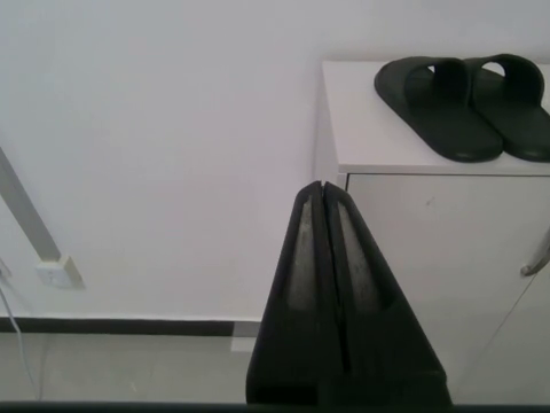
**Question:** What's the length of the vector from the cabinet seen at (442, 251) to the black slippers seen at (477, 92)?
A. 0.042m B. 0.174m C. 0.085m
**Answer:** B.

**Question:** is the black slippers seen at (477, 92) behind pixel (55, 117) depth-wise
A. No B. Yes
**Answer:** A.

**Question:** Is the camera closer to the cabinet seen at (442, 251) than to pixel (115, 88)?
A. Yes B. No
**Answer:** A.

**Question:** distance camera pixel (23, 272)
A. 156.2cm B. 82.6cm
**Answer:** B.

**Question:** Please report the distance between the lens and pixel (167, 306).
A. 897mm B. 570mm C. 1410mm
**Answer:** A.

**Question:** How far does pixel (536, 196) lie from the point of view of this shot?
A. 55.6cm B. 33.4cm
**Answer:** B.

